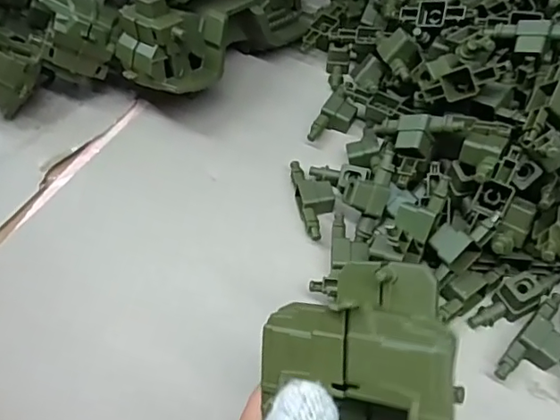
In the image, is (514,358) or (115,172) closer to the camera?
(514,358)

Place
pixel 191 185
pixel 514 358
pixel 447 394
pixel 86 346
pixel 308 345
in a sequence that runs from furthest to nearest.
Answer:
pixel 191 185
pixel 86 346
pixel 514 358
pixel 308 345
pixel 447 394

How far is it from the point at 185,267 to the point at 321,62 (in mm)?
229

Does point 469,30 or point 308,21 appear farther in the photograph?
point 308,21

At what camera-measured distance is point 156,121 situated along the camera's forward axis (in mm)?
465

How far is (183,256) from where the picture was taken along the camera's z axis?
1.261ft

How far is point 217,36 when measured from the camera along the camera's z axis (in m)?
0.415

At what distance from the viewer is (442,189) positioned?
0.339 meters

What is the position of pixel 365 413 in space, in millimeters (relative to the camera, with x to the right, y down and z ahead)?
(36, 85, 225)

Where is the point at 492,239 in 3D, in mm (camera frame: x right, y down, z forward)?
(131, 18, 328)

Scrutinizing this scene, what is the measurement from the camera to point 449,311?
1.081 ft

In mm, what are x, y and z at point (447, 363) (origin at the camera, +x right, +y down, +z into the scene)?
(58, 53, 184)

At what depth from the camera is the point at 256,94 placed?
47.0 cm

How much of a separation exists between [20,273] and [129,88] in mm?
185

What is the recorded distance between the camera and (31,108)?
49.2 centimetres

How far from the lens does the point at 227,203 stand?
40.6 cm

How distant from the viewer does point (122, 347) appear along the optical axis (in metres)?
0.358

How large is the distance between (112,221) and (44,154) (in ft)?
0.312

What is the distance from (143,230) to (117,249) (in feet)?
0.074

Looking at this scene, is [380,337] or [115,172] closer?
[380,337]

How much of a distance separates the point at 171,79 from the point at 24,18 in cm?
15.9

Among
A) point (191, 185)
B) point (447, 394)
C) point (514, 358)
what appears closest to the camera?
point (447, 394)

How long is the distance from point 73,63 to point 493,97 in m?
0.320
